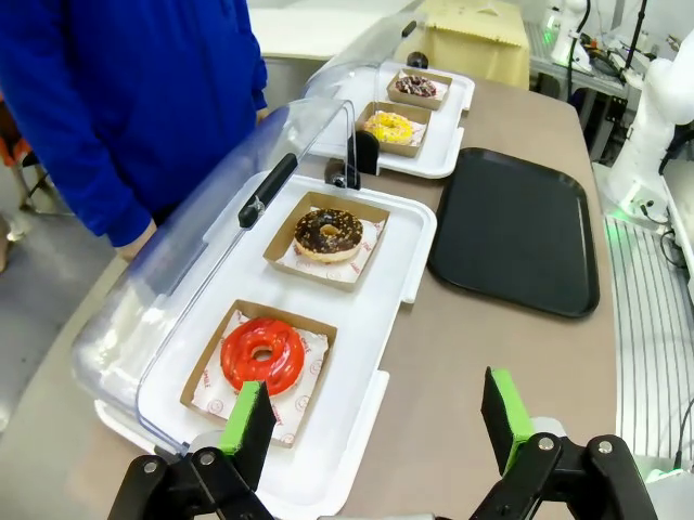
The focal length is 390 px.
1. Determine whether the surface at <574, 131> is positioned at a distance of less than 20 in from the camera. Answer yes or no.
No.
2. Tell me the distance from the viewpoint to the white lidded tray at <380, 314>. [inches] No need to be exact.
~19 in.
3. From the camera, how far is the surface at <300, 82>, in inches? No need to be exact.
~47 in.
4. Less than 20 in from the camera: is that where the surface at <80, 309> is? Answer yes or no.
No.
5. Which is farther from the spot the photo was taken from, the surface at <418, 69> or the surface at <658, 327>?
The surface at <418, 69>.
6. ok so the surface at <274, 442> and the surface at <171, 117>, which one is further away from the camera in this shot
The surface at <171, 117>.
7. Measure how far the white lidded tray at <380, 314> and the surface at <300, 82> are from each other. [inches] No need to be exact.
~39 in.
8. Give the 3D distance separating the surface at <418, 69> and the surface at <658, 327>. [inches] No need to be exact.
~32 in.
